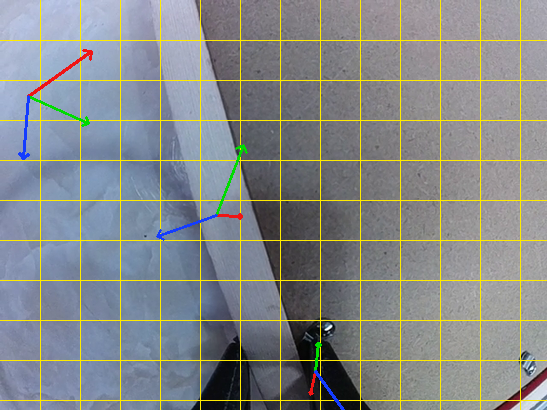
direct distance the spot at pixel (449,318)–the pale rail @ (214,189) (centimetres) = 11
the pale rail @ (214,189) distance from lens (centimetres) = 10
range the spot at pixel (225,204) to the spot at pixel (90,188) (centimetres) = 5
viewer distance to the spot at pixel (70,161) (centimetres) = 10
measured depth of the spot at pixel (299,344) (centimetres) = 10
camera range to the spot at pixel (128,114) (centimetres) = 10
